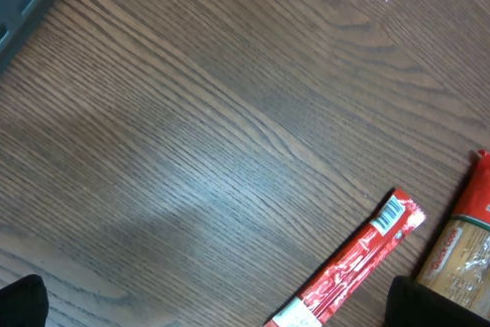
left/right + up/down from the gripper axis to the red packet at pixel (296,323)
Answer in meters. Shift 0.06 meters right and 0.13 meters down.
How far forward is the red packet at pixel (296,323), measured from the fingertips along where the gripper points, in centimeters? Close to 10 centimeters.
